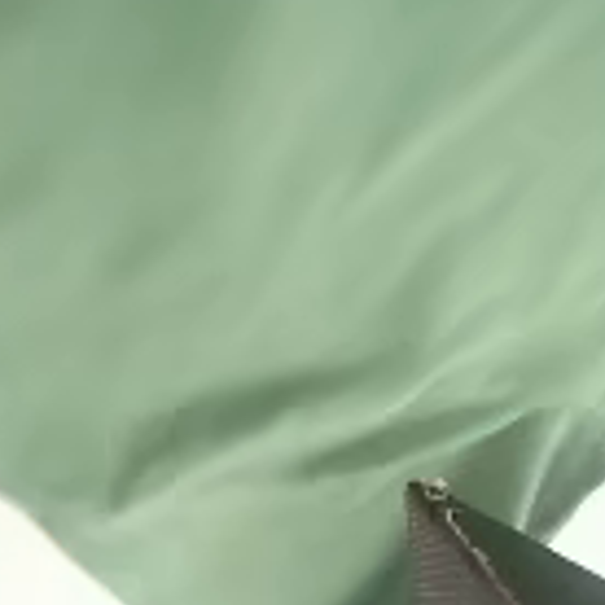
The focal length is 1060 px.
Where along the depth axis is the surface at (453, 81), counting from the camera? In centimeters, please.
23.8
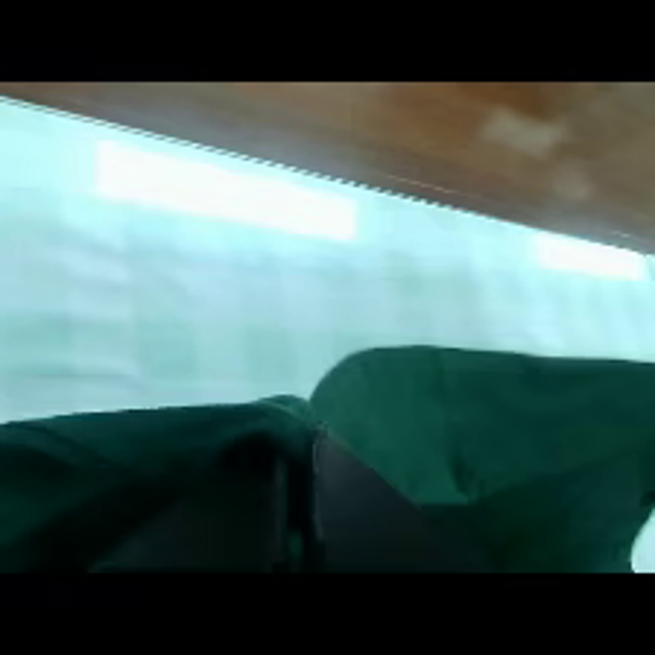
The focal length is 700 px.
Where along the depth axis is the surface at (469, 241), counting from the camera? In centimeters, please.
64.8
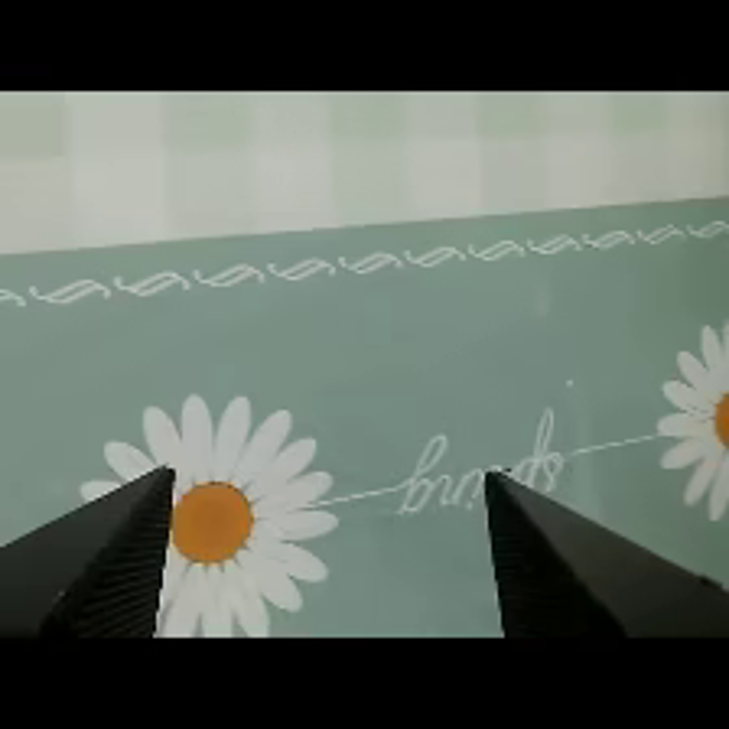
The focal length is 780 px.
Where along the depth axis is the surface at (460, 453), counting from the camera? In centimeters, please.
39.8
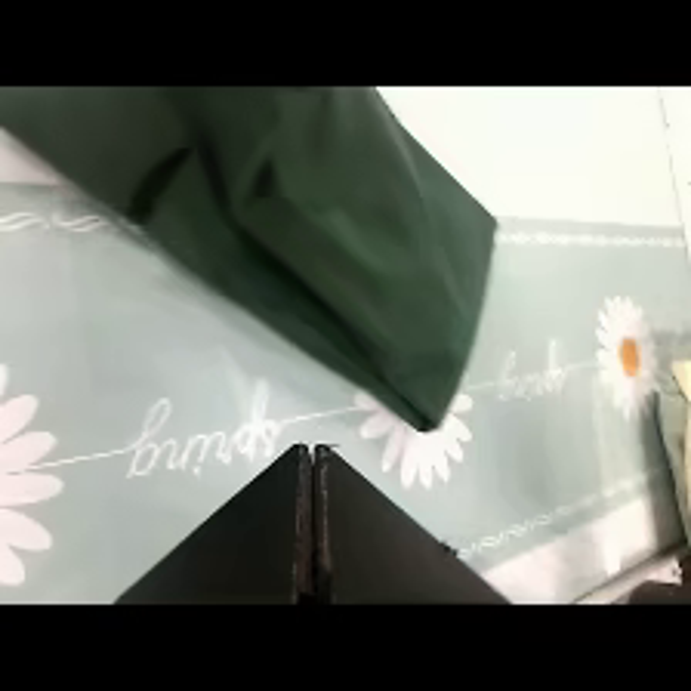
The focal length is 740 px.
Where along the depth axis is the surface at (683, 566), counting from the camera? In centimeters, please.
71.2
